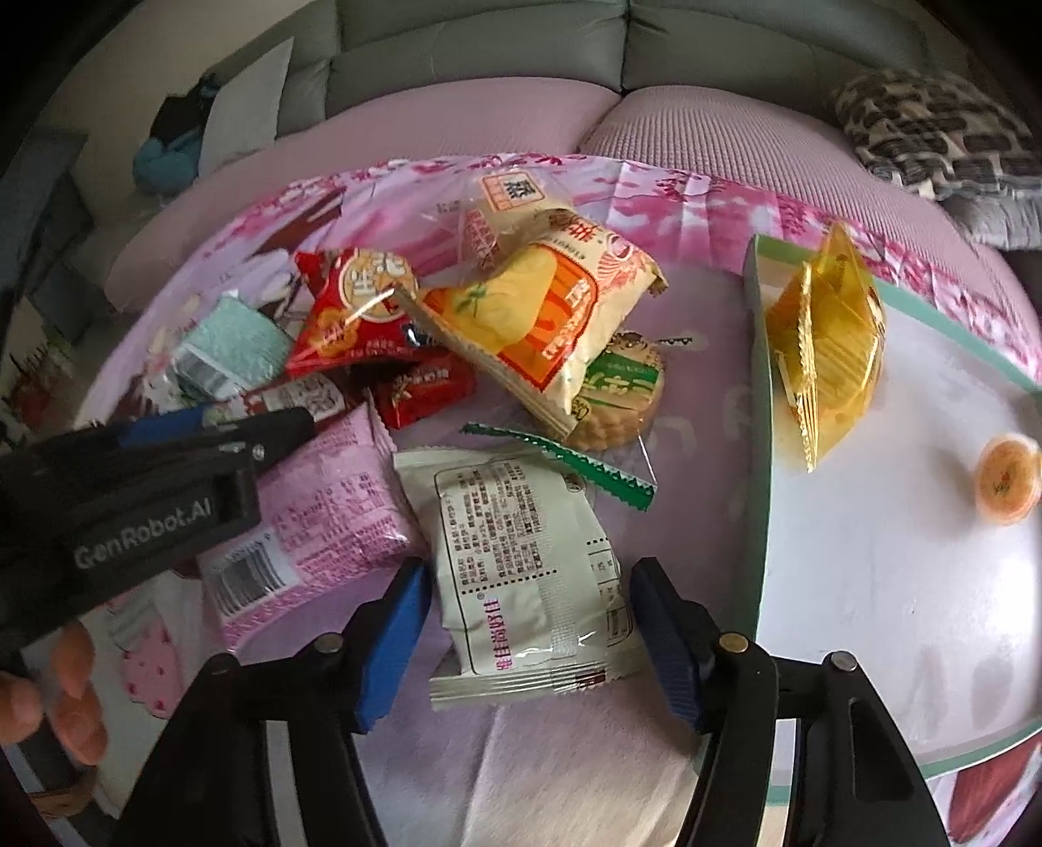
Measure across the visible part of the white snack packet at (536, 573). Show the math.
Actual span ≈ 5.0 cm
Opposite edges: (437, 581), (619, 568)
Apparent span = √((619 - 437)² + (581 - 568)²) = 182 px
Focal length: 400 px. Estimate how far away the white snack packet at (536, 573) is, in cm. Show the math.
Depth = focal length · actual span / apparent span = 400 · 5.0 / 182 = 11.0 cm
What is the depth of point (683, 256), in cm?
19.0
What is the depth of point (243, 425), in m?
0.105
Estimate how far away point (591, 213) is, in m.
0.217
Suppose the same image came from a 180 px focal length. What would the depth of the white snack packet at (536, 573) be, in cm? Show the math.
Depth = focal length · actual span / apparent span = 180 · 5.0 / 182 = 4.9 cm
